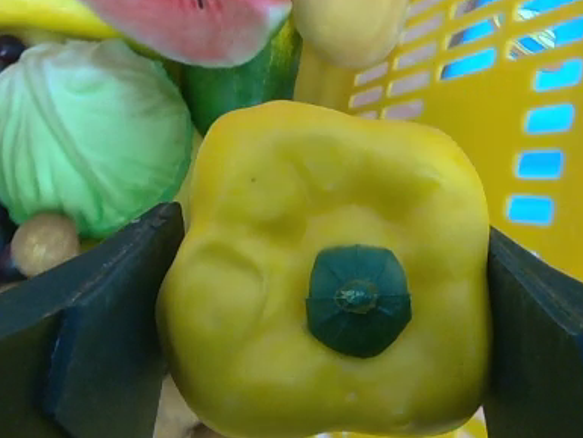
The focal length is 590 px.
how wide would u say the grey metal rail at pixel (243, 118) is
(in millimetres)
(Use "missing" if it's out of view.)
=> missing
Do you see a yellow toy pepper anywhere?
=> yes
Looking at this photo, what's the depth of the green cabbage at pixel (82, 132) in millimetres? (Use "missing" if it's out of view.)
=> 257
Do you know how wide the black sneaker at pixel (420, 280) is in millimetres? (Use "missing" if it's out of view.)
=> missing
